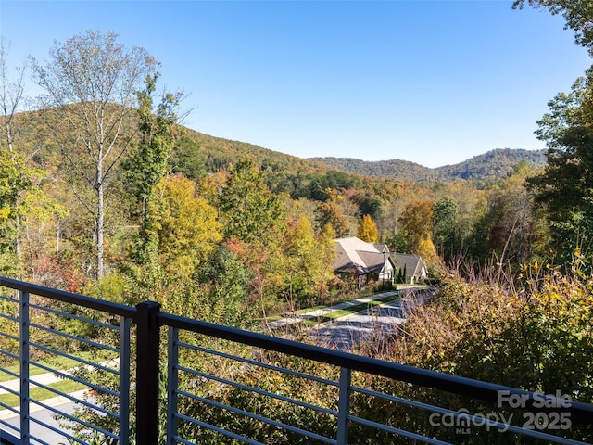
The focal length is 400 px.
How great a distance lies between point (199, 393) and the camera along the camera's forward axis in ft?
15.4

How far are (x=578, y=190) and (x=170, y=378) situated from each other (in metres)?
17.7

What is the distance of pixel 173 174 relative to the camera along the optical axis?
20.8 metres

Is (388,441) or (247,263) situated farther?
(247,263)

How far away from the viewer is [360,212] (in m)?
49.9

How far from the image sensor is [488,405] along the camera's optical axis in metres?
2.85

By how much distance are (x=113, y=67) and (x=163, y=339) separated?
13.0 m

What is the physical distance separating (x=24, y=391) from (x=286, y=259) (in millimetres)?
22137

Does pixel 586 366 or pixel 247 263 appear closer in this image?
pixel 586 366

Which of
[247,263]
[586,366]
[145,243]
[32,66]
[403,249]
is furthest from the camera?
[403,249]

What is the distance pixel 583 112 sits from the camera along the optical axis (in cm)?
1333

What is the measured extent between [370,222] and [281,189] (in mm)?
10425

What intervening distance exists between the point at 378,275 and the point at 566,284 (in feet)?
96.2

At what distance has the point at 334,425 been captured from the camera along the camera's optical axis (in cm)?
356

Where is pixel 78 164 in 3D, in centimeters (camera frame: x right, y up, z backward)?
(-880, 233, -1600)

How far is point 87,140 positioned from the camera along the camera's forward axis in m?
15.9

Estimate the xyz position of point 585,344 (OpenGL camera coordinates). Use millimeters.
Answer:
(2148, -907, -2953)

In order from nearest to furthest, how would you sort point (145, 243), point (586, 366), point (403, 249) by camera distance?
point (586, 366) → point (145, 243) → point (403, 249)

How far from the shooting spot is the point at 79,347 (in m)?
12.6

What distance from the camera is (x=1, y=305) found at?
11.3 meters

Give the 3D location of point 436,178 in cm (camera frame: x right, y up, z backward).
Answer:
(2147, 673, -6069)

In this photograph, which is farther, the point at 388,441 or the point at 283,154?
the point at 283,154

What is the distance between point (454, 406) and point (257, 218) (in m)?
22.7
